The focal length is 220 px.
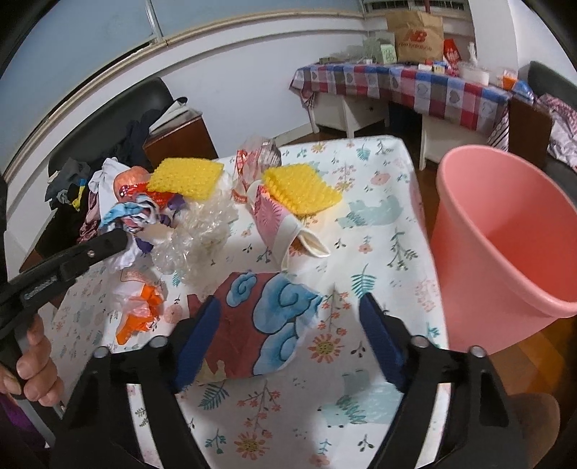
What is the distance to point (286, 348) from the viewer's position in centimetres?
12.1

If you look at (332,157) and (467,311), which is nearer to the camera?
(467,311)

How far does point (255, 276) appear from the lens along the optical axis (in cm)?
13.2

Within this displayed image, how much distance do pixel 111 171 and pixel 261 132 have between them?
3.518 ft

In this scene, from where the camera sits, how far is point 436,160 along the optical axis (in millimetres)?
885

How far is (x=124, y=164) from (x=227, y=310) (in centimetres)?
75.4

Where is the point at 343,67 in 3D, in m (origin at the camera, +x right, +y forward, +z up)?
(0.297, 0.924, 0.926)

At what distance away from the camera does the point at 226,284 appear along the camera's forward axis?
137 millimetres

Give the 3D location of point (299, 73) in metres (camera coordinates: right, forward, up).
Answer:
(0.068, 1.206, 1.115)

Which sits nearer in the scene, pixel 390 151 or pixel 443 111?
pixel 390 151

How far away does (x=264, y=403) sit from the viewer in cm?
11.3

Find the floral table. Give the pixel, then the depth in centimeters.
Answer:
[379,202], 21.1 centimeters

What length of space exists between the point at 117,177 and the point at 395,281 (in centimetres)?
44.9

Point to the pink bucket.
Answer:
(505, 235)

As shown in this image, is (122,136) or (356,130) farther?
(356,130)

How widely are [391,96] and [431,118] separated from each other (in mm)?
220

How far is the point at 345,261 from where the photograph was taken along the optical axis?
0.176 metres

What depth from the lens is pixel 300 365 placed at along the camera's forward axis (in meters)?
0.128

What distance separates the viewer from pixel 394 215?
0.189 metres
